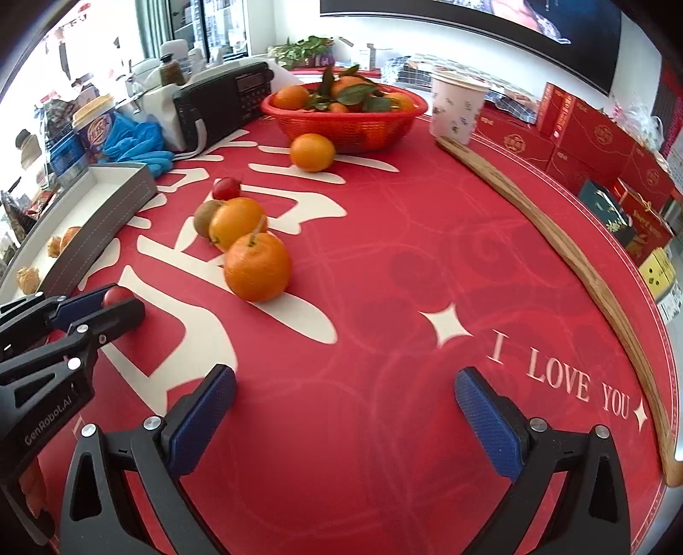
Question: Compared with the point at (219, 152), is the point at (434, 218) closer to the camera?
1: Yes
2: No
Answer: 1: Yes

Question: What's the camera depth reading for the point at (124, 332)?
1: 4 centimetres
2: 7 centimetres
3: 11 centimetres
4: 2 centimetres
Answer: 3: 11 centimetres

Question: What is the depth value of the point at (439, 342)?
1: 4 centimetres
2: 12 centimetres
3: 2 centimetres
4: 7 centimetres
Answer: 2: 12 centimetres

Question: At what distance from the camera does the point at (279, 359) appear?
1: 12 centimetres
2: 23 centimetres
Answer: 1: 12 centimetres

